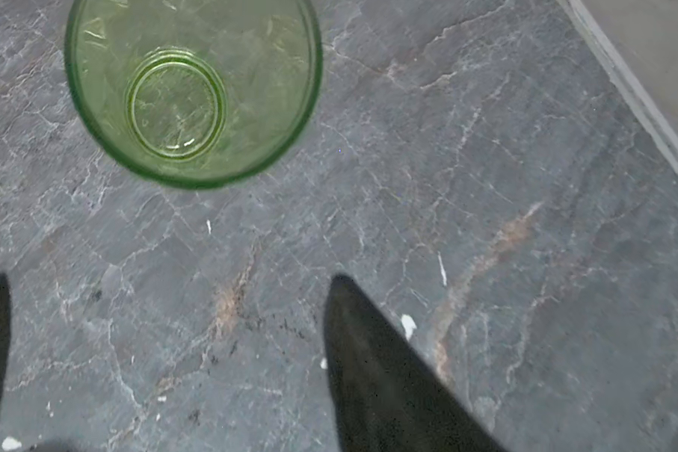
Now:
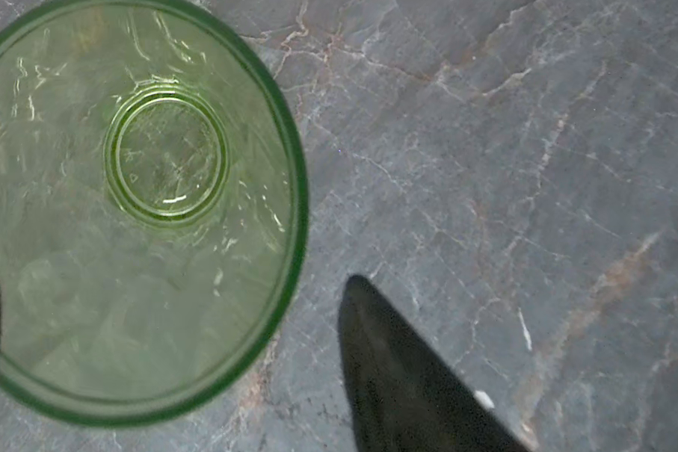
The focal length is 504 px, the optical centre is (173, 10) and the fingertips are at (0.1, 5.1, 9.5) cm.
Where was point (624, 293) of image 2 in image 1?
[515, 246]
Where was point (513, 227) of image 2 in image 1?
[437, 190]
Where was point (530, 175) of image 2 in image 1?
[451, 151]
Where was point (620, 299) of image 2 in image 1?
[512, 250]
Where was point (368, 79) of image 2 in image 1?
[336, 67]
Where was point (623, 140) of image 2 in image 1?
[518, 131]
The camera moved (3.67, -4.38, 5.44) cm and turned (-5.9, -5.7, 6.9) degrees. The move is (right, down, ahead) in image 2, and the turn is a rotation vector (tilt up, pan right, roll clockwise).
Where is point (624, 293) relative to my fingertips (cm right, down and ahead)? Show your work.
Match in image 1: (515, 246)
Lens distortion: small
Without the rotation = (515, 246) rotated by (5.9, 5.7, -6.9) degrees = (603, 154)
Disparity in y = 154 - 293 = -139 px
Pixels from centre = 154 - 10 = 144 px
Depth = (focal length * move down - pixels from centre * move ahead) / disparity = (504 * (-4.38) - 144 * 5.44) / (-139) = (-2207.52 - 783.36) / (-139) = -2990.88 / (-139) = 21.5 cm
Right of the camera ~ 19.4 cm
Down from the camera ~ 11.3 cm
Offset = (right, down, depth) - fingertips = (19.4, 11.3, 21.5) - (0.1, 5.1, 9.5) = (19.3, 6.2, 12.0) cm
Between the fingers? no
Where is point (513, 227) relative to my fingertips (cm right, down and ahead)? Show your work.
Match in image 1: (437, 190)
Lens distortion: small
Without the rotation = (437, 190) rotated by (5.9, 5.7, -6.9) degrees = (513, 106)
Disparity in y = 106 - 227 = -121 px
Pixels from centre = 106 - 10 = 96 px
Depth = (focal length * move down - pixels from centre * move ahead) / disparity = (504 * (-4.38) - 96 * 5.44) / (-121) = (-2207.52 - 522.24) / (-121) = -2729.76 / (-121) = 22.6 cm
Right of the camera ~ 15.3 cm
Down from the camera ~ 9.1 cm
Offset = (right, down, depth) - fingertips = (15.3, 9.1, 22.6) - (0.1, 5.1, 9.5) = (15.2, 4.0, 13.1) cm
Between the fingers? no
